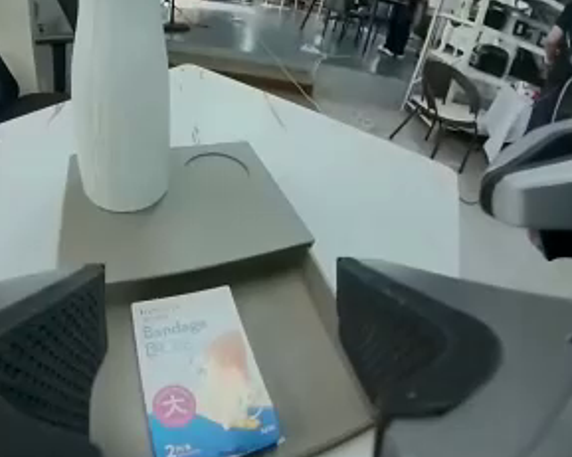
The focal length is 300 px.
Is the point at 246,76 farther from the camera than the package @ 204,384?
Yes
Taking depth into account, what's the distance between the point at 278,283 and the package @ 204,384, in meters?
I'd say 0.121 m.
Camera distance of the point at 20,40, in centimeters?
Approximately 97.0 cm.
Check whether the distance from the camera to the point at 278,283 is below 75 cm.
Yes
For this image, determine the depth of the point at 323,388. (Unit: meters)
Roughly 0.253 m from the viewpoint.
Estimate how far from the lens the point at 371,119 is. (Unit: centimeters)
I'd say 241.1 cm.
